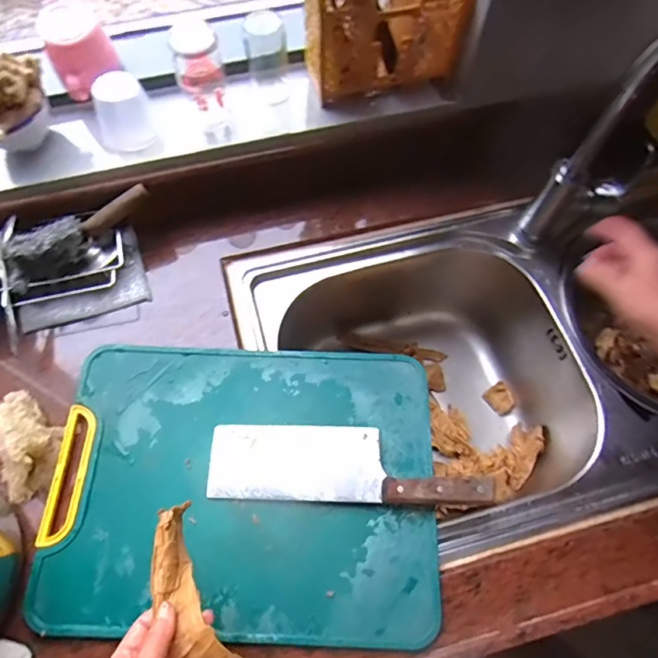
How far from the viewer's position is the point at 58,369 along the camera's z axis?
581mm

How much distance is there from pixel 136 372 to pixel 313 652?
1.141 ft

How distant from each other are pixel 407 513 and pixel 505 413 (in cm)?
34.0

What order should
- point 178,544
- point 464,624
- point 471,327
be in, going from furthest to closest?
point 471,327 → point 464,624 → point 178,544

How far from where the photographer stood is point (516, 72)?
3.547ft

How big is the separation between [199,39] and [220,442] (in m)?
0.47

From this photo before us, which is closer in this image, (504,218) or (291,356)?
(291,356)

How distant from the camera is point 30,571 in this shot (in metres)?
0.45

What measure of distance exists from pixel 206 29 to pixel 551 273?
1.735 feet

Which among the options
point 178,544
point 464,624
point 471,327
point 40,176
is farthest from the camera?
point 471,327

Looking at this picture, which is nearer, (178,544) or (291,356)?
(178,544)

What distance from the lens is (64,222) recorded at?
55.7 centimetres

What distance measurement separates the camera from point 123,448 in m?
0.51

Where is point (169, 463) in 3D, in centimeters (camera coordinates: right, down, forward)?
(-17.4, 14.7, 50.6)

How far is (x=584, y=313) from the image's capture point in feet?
2.24

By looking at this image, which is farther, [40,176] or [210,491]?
[40,176]

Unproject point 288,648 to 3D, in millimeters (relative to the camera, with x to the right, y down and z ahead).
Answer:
(-38, 303, 432)

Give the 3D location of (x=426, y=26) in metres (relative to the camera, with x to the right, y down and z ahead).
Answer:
(0.117, -0.361, 0.594)

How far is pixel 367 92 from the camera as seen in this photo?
0.64 metres

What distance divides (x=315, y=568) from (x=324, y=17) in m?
0.59

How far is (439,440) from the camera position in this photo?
0.72 m

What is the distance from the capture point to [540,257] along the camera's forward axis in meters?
0.66

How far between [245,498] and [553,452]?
44.5cm
